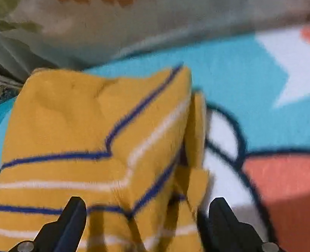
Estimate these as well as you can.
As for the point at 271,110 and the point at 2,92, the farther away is the point at 2,92.
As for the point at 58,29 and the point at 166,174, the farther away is the point at 58,29.
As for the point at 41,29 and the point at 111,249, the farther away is the point at 41,29.
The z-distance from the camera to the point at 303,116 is 15.9 cm.
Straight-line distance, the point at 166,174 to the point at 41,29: 21.6 cm.
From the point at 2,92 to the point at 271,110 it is 45.5 cm.
